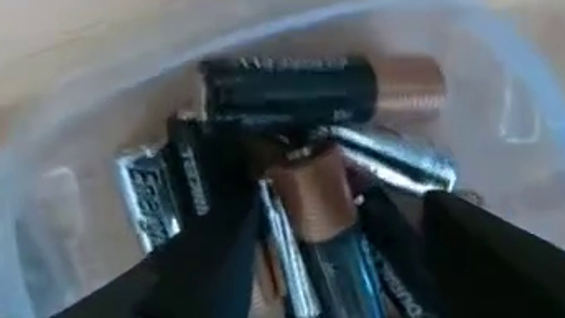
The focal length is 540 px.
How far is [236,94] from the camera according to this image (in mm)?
112

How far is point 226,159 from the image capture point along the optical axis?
12.2 cm

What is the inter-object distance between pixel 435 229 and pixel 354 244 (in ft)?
0.08

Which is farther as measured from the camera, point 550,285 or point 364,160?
point 364,160

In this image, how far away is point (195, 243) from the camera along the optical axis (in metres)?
0.08

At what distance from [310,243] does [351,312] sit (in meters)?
0.02

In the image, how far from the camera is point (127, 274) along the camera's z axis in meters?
0.07

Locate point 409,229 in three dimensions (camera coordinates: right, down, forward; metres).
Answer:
(0.029, 0.016, 0.124)

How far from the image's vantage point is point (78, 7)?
0.419ft

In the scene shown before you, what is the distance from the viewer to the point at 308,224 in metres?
0.12

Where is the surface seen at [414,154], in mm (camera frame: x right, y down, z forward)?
(31, -1, 126)

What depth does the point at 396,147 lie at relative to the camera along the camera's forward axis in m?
0.12

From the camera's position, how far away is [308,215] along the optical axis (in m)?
0.12

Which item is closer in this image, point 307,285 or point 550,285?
point 550,285

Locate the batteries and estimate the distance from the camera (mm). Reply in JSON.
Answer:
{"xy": [317, 243], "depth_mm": 117}

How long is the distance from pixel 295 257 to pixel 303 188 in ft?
0.05

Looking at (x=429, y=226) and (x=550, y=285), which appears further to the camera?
(x=429, y=226)
